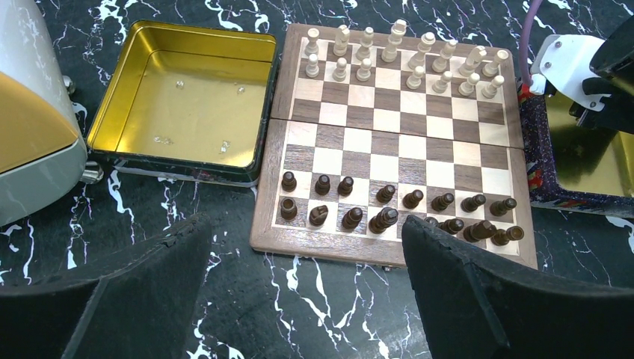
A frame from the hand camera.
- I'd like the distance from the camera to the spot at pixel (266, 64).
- Around 411 millimeters.
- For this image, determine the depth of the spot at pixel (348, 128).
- It's 362 millimeters away.
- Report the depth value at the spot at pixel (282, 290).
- Around 326 millimeters.
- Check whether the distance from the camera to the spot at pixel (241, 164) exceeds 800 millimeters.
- No.
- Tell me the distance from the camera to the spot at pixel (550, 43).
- The depth is 328 millimeters.
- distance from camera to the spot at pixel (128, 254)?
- Around 93 millimeters.
